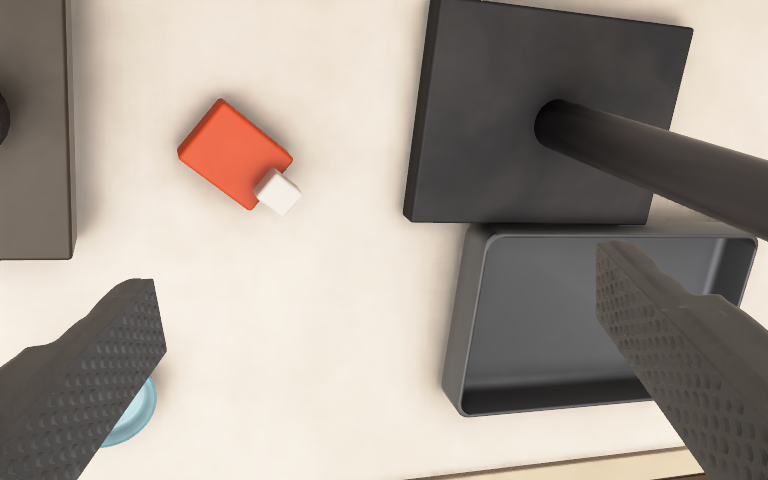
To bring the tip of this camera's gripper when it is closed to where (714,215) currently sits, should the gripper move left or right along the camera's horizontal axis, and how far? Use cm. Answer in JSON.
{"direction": "right", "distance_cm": 13.2}

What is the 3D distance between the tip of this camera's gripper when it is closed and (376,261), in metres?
0.20

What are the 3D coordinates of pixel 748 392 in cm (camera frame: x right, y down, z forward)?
(6.1, 2.6, 11.8)

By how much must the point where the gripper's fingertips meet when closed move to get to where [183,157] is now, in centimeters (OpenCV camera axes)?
(-9.3, -5.6, 12.5)

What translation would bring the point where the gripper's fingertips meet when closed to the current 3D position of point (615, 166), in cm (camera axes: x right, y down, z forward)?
(11.0, -5.1, 11.8)

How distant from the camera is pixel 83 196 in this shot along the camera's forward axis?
1.121 ft

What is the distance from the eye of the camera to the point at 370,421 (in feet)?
1.45

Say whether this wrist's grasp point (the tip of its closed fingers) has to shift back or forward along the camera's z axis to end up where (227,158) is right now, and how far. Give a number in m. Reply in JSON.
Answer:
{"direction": "forward", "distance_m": 0.132}

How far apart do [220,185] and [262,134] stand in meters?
0.03

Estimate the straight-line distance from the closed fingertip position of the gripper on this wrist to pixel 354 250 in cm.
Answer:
19.1

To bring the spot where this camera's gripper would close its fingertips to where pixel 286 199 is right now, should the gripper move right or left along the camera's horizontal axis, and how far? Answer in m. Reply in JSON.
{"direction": "left", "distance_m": 0.045}

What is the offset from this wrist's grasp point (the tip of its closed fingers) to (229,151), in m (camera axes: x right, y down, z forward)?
(-0.072, -0.060, 0.131)

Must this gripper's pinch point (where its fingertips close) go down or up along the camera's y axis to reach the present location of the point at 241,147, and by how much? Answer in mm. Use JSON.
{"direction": "up", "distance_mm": 62}

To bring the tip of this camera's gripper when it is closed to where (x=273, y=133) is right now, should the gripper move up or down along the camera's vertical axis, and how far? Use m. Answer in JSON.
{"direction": "up", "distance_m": 0.072}

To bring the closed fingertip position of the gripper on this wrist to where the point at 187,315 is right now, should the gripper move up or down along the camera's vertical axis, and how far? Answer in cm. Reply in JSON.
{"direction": "down", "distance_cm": 2.4}

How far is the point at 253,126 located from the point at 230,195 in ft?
0.12

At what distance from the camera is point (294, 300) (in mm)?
397

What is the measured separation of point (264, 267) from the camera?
384mm

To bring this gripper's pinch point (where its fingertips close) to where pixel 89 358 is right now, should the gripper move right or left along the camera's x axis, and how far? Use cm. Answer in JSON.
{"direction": "left", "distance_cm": 6.6}

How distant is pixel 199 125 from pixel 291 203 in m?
0.06
